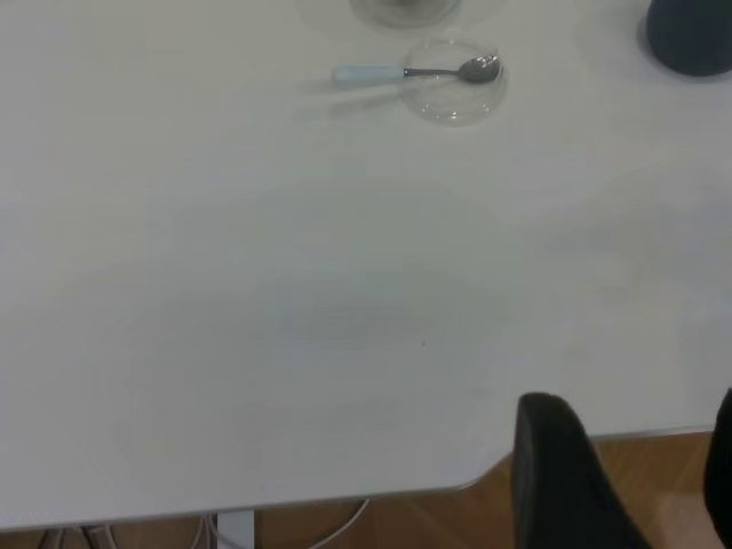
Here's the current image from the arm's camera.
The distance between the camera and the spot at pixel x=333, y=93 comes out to 580 millimeters.
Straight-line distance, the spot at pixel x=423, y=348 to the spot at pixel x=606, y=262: 151 millimeters.
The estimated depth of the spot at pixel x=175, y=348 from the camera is 486 millimeters.
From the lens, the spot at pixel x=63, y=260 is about 514 millimeters away.
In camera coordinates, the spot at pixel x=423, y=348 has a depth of 487 millimeters.
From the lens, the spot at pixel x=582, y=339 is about 491 millimeters away.
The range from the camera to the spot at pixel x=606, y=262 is 516 millimeters.
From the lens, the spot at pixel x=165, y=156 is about 553 millimeters away.
